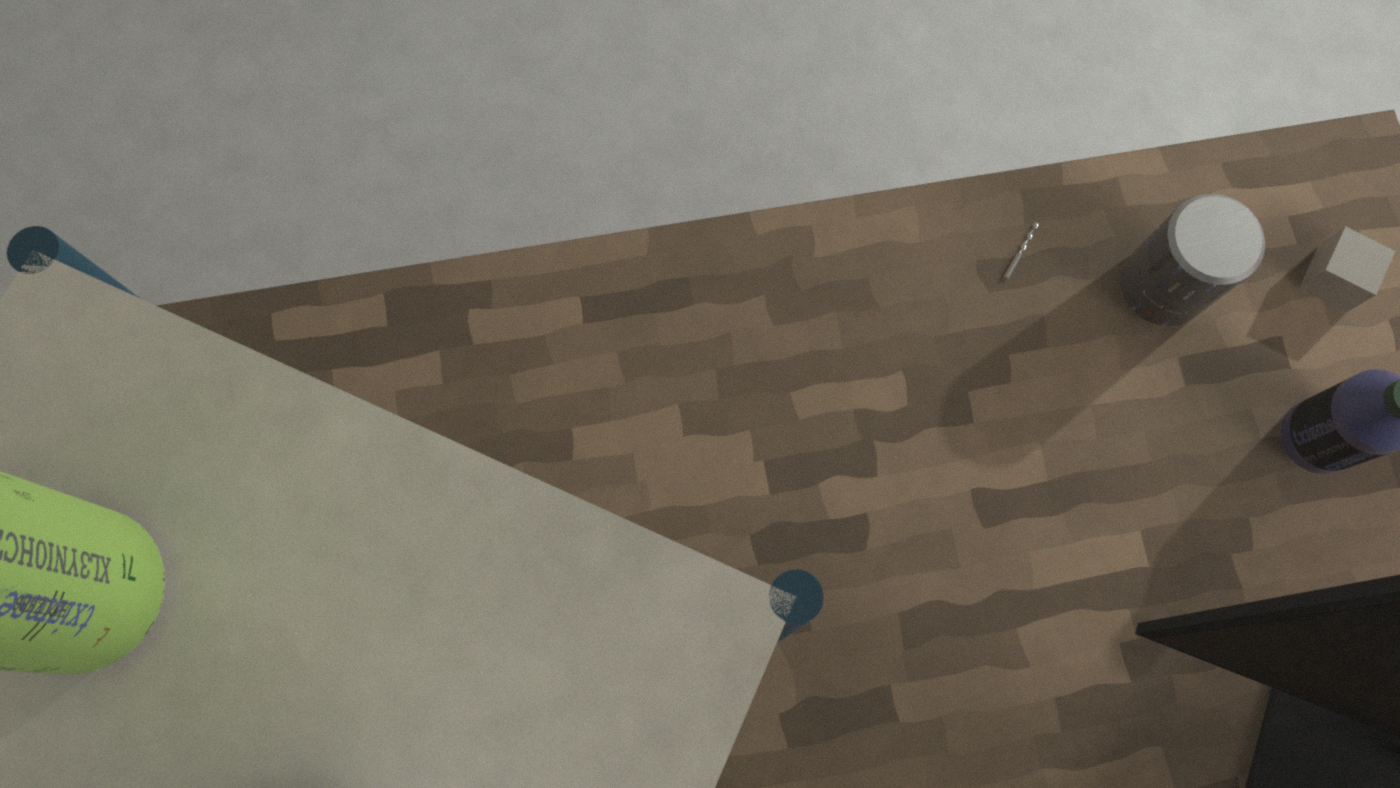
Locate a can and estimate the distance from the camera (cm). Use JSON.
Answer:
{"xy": [1192, 260], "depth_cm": 89.7}

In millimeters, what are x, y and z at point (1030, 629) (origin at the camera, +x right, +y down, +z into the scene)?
(259, 185, 934)

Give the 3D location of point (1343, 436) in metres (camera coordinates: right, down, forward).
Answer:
(0.483, 0.032, 0.894)

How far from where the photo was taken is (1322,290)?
0.995 m

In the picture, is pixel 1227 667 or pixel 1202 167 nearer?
pixel 1227 667

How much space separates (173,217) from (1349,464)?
1.643 meters

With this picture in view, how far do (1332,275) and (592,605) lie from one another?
0.817 meters

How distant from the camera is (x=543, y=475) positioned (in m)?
0.960

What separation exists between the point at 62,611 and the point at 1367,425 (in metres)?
0.863

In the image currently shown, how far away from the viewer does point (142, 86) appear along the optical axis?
1902 mm

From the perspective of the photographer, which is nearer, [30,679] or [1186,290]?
[30,679]

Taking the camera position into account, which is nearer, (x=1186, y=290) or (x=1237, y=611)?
(x=1237, y=611)

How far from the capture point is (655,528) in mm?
950

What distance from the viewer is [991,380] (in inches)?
38.79

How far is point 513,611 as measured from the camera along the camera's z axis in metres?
0.388

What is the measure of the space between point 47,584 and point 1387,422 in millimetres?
870

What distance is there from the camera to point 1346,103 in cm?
192.6

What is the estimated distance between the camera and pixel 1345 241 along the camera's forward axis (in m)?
0.974
